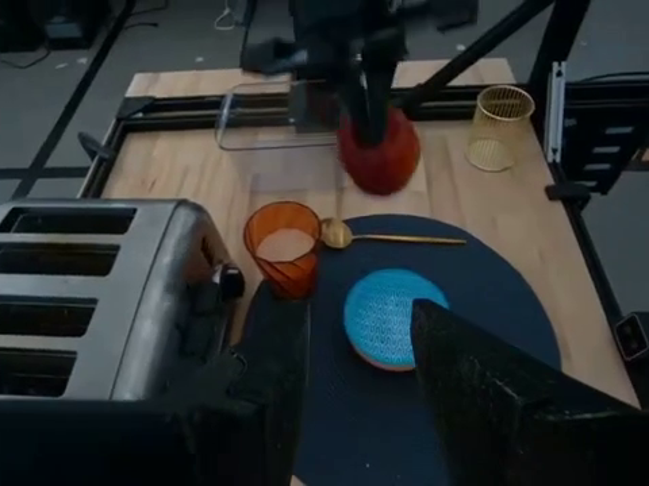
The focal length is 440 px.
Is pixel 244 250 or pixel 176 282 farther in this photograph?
pixel 244 250

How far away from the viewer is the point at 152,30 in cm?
272.1

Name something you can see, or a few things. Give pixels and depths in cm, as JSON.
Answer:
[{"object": "red-orange fruit", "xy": [381, 153], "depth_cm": 37.7}, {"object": "gold spoon", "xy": [392, 236], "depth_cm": 62.6}, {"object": "copper cup", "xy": [285, 249], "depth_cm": 53.5}]

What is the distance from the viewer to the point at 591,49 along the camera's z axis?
2.313 metres

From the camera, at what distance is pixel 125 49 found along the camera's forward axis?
8.549 feet

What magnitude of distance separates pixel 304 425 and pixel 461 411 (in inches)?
17.38

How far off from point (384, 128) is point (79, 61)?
2808 millimetres

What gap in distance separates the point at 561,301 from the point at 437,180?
25.6 cm

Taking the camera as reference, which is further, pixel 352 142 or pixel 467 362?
pixel 352 142

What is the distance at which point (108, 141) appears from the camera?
771 millimetres

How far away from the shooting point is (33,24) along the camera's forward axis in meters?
2.619

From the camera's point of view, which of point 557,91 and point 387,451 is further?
point 557,91

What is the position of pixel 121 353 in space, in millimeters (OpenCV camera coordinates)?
(-163, 89, 351)

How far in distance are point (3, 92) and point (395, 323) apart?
280.8 cm

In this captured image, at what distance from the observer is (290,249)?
53.5 cm

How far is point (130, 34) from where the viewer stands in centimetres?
270.1

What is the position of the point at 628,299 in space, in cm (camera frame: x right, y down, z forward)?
(104.1, 19.3, 147.7)

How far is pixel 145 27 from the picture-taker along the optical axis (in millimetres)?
2748
